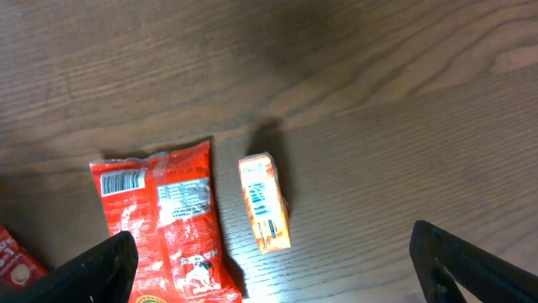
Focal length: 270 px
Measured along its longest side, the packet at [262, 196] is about 76 millimetres.
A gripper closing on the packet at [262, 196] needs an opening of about 28 millimetres.
